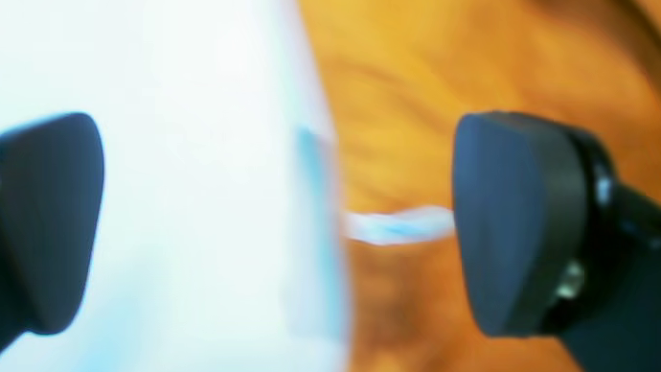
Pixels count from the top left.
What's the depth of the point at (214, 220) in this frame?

Approx. 22.3cm.

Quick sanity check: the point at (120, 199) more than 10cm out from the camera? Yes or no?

Yes.

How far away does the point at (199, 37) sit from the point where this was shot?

Approx. 21.1cm.

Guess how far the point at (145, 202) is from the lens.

Approx. 22.2cm.

